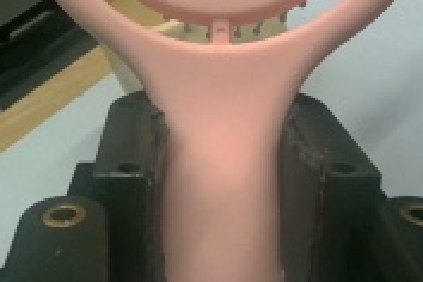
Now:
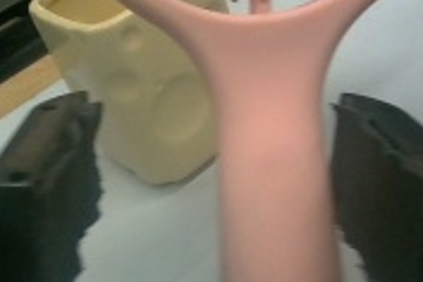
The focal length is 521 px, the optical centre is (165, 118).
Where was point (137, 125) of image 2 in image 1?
hidden
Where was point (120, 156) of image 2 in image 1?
hidden
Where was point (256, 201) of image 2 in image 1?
hidden
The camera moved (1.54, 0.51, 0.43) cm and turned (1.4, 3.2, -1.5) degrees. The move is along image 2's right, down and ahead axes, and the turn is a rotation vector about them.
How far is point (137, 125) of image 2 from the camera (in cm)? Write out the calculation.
Match in image 1: hidden, so can't triangulate
Estimated depth ≈ 26.6 cm
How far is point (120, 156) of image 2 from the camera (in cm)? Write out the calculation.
Match in image 1: hidden, so can't triangulate
Estimated depth ≈ 30.5 cm
